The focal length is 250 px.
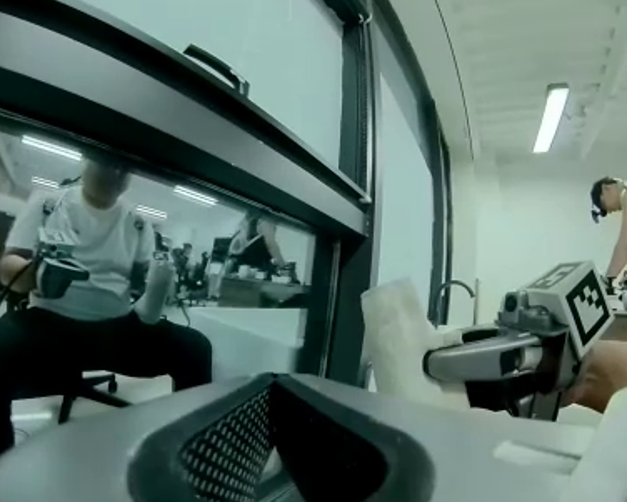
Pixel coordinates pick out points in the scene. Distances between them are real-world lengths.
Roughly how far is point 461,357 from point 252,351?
0.451 m

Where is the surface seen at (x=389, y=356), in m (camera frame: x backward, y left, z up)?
(-0.219, -0.070, -0.095)

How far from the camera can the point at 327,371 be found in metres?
0.703

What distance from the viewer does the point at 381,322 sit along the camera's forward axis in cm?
23.0

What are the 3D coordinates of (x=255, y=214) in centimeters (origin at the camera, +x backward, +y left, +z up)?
(-52.8, 12.2, 8.0)

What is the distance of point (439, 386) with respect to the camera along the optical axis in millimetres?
201

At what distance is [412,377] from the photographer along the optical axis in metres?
0.207

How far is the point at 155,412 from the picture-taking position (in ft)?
0.202

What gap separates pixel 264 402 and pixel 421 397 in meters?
0.172

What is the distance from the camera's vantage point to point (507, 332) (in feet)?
0.718

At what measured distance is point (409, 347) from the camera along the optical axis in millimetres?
216

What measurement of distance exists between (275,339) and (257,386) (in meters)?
0.534

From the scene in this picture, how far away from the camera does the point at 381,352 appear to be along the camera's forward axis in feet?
0.732

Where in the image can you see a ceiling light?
(552,119)
